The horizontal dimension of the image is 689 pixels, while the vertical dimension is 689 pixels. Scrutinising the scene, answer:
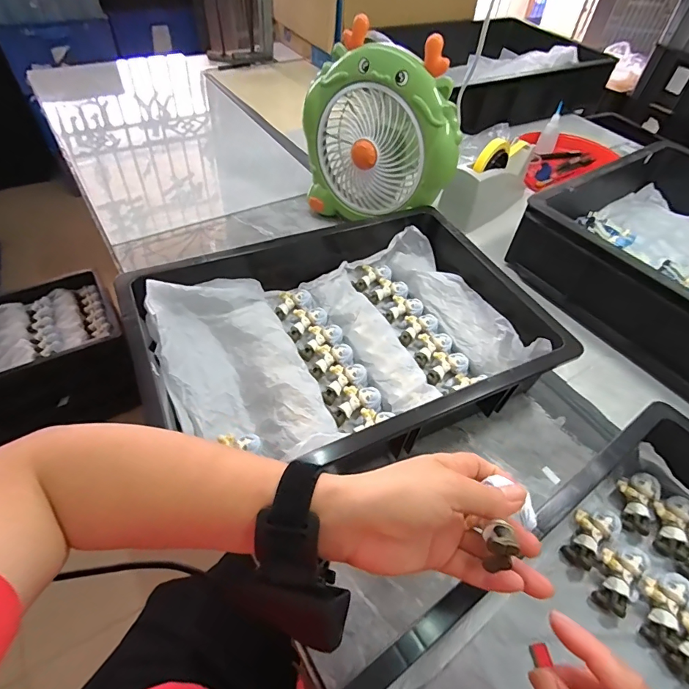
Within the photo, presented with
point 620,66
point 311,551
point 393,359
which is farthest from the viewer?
point 620,66

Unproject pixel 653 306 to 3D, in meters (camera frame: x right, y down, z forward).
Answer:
(0.397, -0.048, 0.537)

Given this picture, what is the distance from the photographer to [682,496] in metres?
0.416

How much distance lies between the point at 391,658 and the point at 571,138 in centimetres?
102.7

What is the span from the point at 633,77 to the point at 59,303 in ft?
9.025

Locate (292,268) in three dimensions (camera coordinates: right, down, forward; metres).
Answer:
(-0.077, -0.111, 0.614)

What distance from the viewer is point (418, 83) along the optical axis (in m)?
0.533

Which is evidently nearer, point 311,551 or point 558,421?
point 311,551

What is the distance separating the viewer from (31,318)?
139.3 cm

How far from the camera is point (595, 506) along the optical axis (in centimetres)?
42.4

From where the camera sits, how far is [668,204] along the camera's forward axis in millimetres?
755

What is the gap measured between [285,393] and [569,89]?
107.1 centimetres

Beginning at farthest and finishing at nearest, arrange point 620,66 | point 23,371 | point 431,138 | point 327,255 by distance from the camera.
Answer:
point 620,66 > point 23,371 > point 327,255 > point 431,138

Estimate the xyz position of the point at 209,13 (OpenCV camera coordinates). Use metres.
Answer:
(-0.575, -1.406, 1.778)

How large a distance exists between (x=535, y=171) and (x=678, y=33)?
5.331 feet

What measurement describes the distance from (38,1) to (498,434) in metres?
2.676

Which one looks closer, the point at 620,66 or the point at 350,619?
the point at 350,619

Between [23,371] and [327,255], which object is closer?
[327,255]

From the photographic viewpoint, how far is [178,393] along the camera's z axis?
1.462 feet

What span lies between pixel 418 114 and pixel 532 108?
0.632 meters

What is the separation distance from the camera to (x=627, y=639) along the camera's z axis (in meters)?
0.357

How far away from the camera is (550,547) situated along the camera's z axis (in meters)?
0.398

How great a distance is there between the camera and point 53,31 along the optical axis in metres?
2.099
